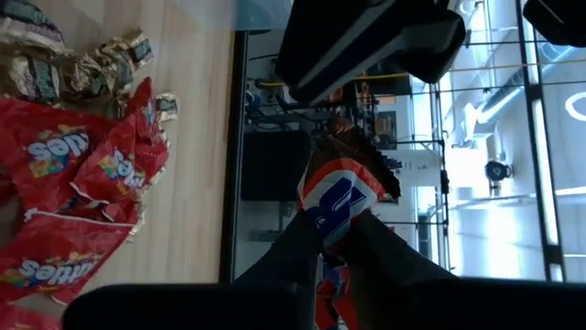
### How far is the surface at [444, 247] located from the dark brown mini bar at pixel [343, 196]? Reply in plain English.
The straight-line distance between the surface at [444, 247] and the dark brown mini bar at pixel [343, 196] is 4.268 m.

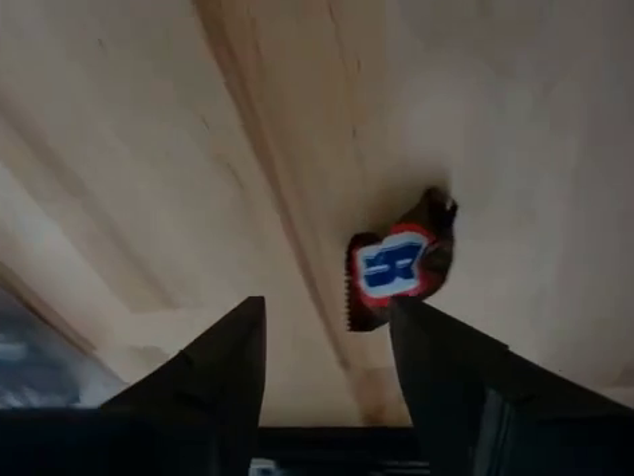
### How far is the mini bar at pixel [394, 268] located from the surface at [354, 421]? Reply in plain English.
The straight-line distance between the mini bar at pixel [394, 268] and the surface at [354, 421] is 0.165 m.

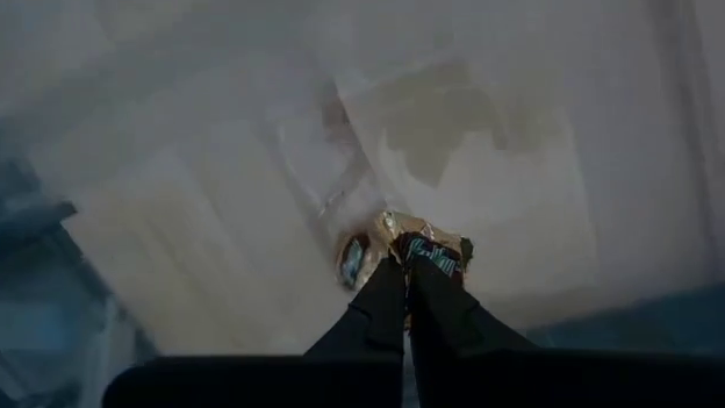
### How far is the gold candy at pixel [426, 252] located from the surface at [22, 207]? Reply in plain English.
The straight-line distance between the gold candy at pixel [426, 252] and the surface at [22, 207] is 0.261 m.

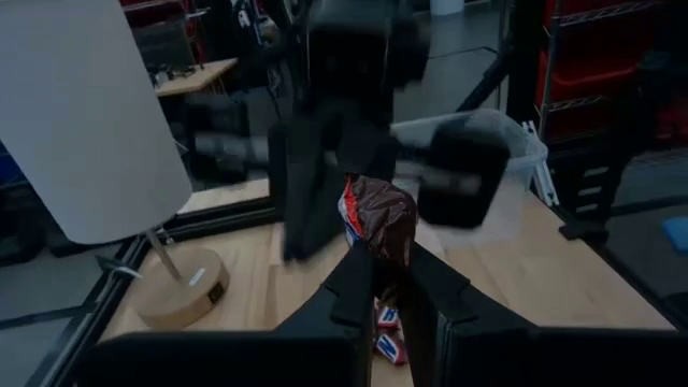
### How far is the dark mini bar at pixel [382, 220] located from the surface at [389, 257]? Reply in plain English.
The straight-line distance between the dark mini bar at pixel [382, 220] and the surface at [389, 257] is 0.010 m.

